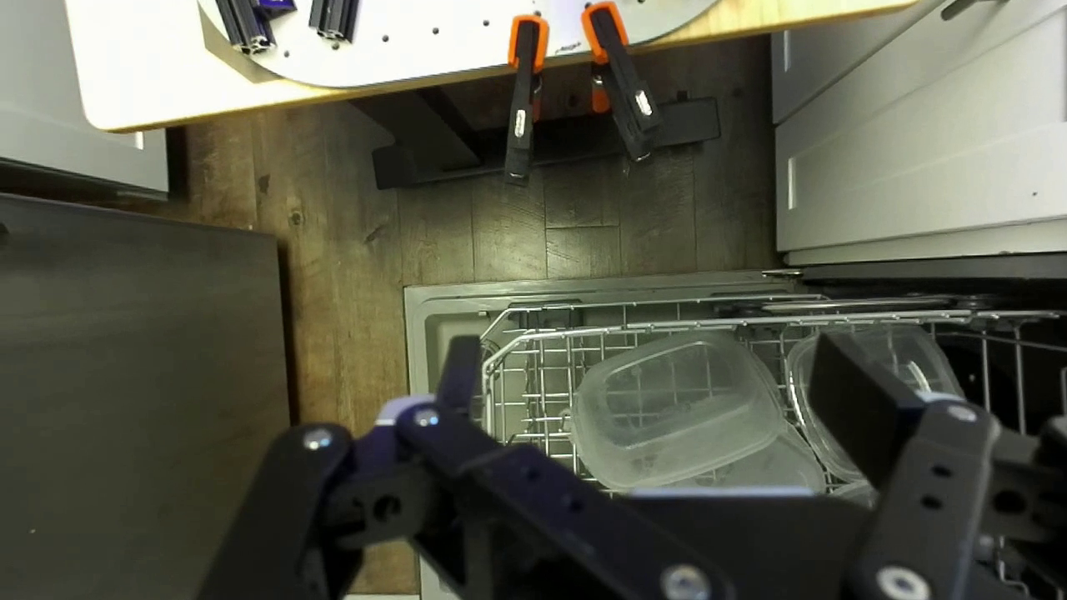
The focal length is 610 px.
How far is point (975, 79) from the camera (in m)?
0.570
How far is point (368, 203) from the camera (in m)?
1.310
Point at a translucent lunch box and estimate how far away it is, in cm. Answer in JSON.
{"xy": [671, 417], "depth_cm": 62.4}
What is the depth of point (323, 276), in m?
1.322
